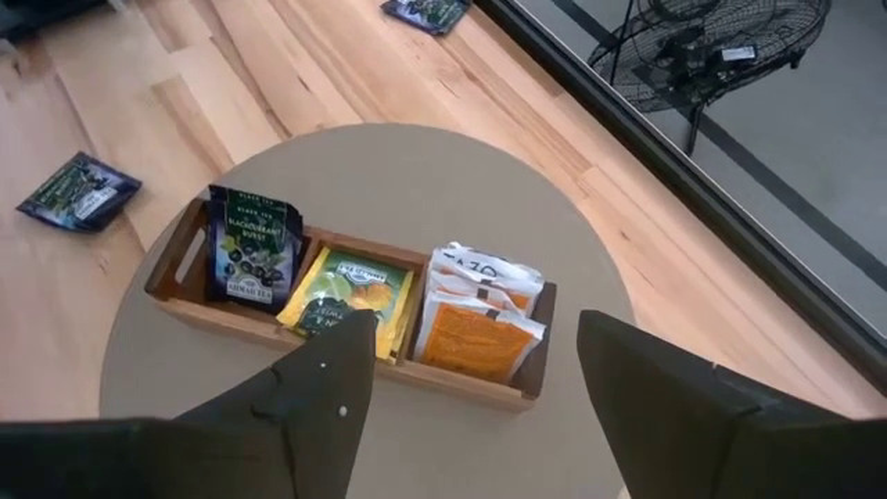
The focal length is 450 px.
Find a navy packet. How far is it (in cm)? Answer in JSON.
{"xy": [255, 248], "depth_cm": 29.8}
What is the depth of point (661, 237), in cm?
36.5
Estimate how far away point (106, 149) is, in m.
0.383
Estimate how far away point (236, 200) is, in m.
0.290
